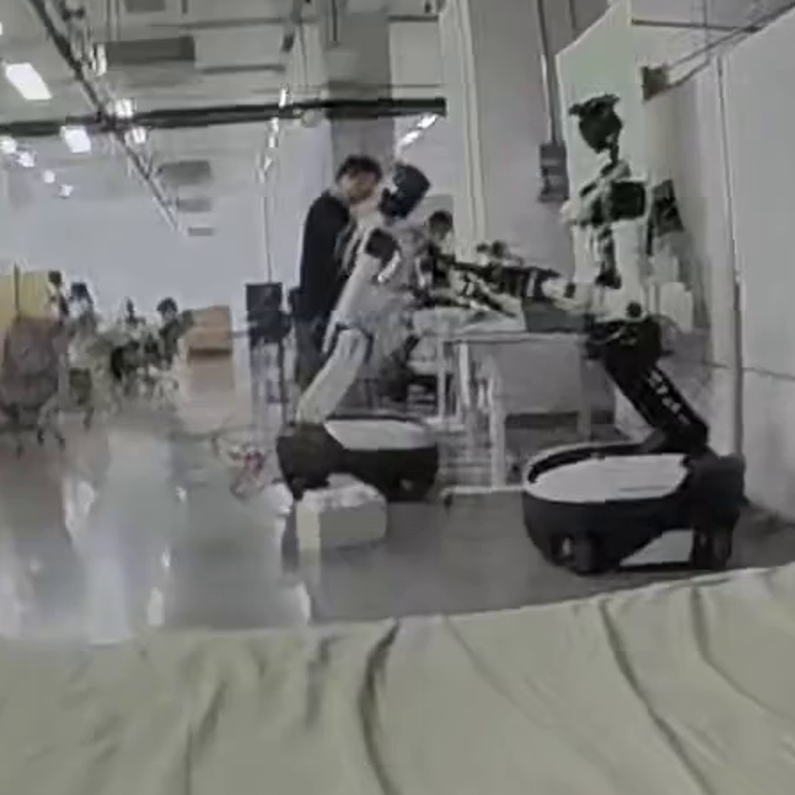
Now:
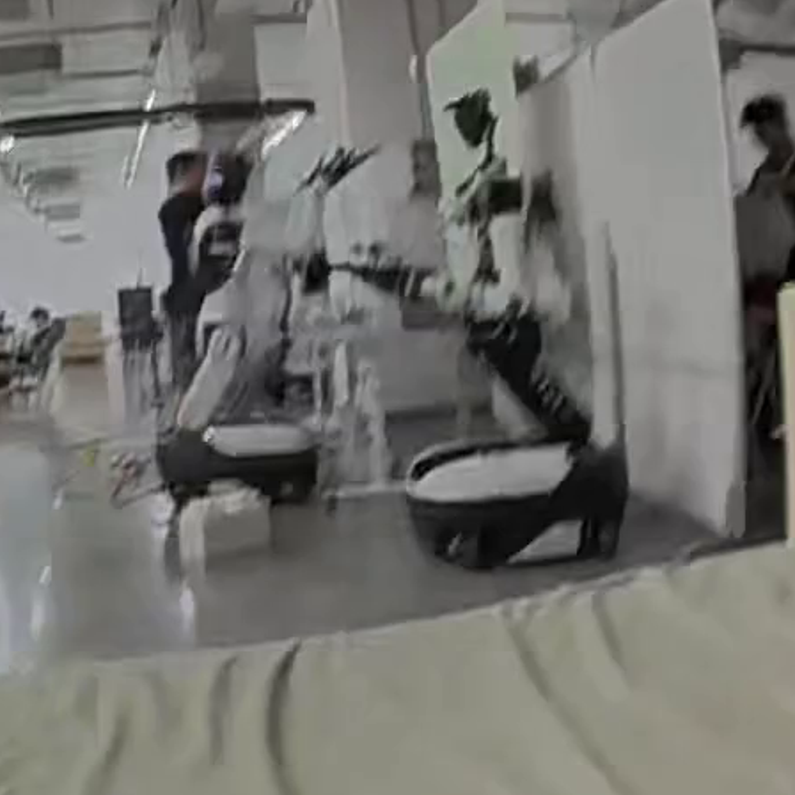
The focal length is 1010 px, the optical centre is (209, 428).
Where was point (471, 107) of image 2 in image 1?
[596, 111]
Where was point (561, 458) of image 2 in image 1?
[678, 466]
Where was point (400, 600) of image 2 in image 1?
[507, 594]
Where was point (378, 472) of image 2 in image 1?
[497, 473]
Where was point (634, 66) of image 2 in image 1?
[761, 75]
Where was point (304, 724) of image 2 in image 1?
[397, 698]
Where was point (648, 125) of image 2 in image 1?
[774, 134]
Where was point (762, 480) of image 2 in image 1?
out of view
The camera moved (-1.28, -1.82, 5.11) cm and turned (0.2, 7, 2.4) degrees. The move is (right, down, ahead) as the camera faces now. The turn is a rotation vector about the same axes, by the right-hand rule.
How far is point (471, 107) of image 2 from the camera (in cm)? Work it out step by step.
In image 1: (596, 111)
Lens distortion: too large to triangulate
Depth by eye: about 312.1 cm
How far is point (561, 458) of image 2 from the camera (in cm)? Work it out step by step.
In image 1: (678, 466)
Lens distortion: too large to triangulate
Depth by eye: about 310.7 cm
